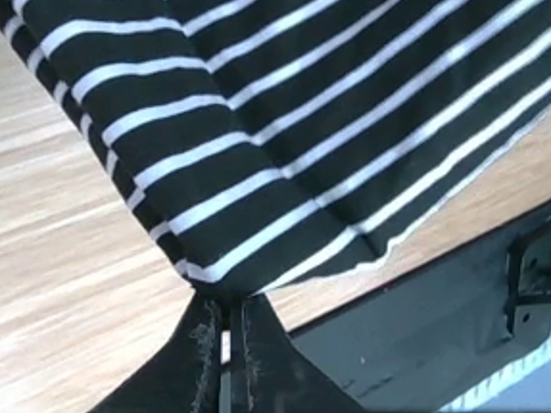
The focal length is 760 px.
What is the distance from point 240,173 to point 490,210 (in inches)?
11.54

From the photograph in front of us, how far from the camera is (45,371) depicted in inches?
11.07

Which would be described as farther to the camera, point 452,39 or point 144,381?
point 452,39

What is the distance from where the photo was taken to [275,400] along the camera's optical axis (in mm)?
85

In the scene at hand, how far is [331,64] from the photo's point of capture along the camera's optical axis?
167 mm

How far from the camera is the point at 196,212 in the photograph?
13.8 centimetres

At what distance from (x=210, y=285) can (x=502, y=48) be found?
0.08 metres

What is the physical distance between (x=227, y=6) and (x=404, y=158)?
0.167ft

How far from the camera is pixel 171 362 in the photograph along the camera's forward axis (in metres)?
0.10

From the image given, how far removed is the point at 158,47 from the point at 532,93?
82mm

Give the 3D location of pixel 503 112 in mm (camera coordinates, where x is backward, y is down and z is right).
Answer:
(-167, -21, 50)

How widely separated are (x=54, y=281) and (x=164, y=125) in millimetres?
145

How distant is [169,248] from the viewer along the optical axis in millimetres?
138

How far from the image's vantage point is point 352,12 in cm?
17.0

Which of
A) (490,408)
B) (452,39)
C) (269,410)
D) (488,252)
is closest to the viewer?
(269,410)

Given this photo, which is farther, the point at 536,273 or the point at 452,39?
the point at 536,273

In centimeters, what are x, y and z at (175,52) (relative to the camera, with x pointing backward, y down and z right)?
(-15.2, -3.1, -2.0)

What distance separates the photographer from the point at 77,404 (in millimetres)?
297

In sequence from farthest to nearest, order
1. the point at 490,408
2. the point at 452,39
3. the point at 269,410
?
the point at 490,408 > the point at 452,39 > the point at 269,410

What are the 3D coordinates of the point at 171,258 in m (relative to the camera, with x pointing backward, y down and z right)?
(-0.139, 0.010, -0.019)

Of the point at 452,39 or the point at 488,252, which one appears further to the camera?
the point at 488,252

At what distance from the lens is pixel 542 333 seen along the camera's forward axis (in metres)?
0.49
